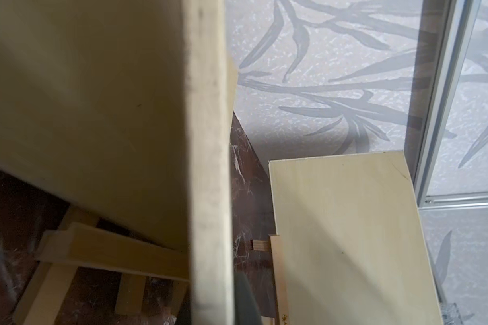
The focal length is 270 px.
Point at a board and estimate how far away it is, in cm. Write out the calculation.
Pixel: (365, 312)
Endpoints: (285, 277), (428, 258)
Size in pixels = √((428 - 285)² + (277 - 258)²) = 144 px
Physical size ≈ 28.5 cm
Depth = focal length · physical size / size in pixels = 270 · 28.5 / 144 = 53.4 cm
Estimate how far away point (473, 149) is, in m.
0.63
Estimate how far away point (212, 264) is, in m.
0.06
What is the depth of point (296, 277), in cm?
52.4
